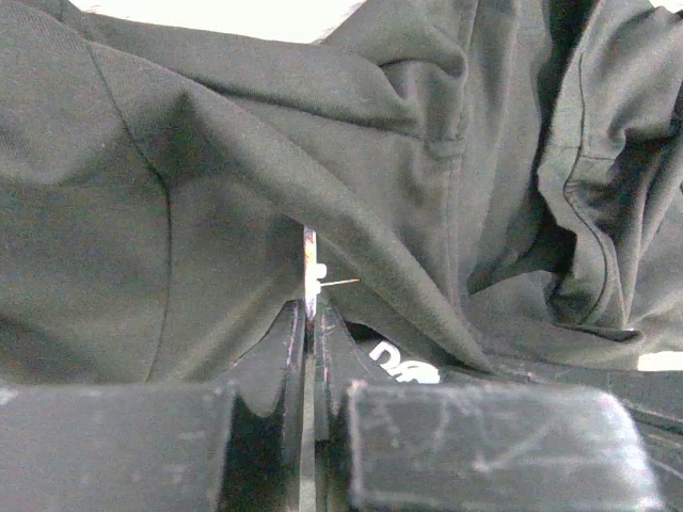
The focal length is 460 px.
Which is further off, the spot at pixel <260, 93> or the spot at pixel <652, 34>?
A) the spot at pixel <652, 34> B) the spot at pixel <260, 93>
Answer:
A
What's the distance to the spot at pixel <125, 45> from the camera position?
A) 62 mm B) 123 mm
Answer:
B
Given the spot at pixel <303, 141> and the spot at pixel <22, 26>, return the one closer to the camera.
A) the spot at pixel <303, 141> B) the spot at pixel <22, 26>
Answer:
B
